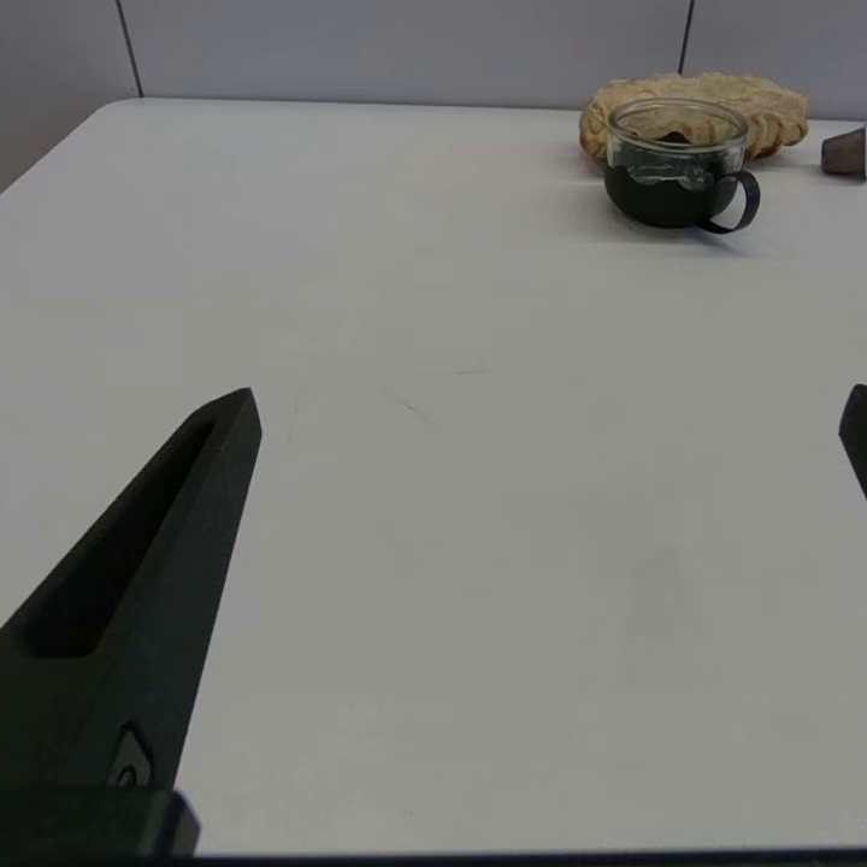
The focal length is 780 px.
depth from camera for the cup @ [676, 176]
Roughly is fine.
It's 0.41 metres away.

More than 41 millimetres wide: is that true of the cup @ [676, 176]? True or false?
true

